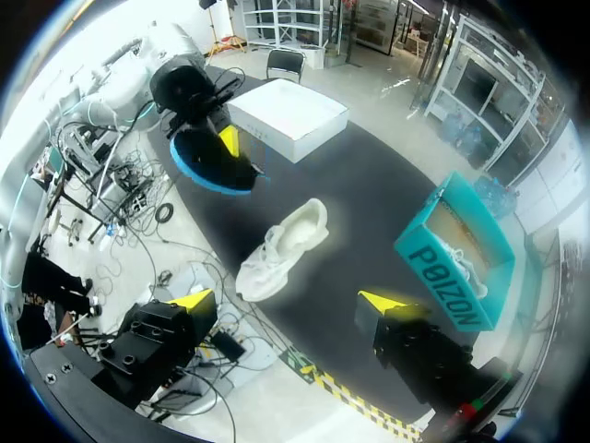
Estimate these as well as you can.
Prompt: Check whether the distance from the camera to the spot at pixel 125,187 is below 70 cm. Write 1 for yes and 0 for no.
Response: 0

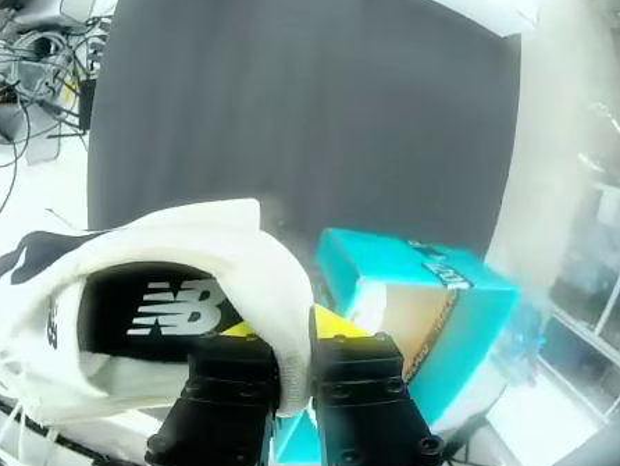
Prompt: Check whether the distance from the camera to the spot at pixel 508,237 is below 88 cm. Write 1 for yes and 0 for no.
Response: 1

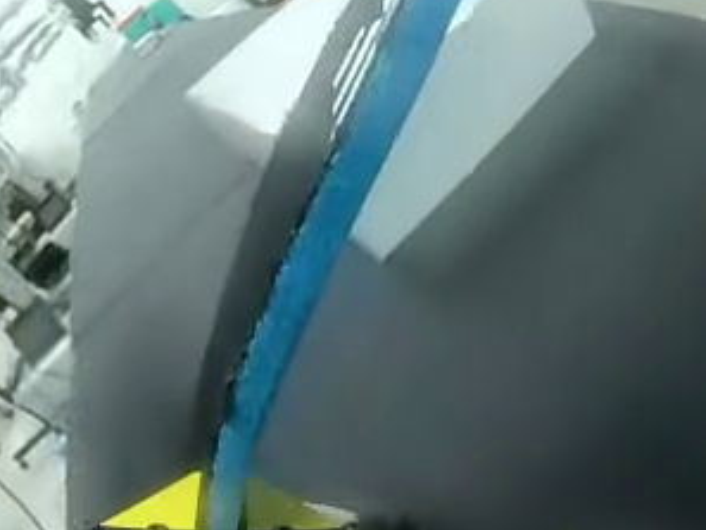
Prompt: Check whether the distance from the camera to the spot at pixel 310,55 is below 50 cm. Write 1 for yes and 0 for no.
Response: 1

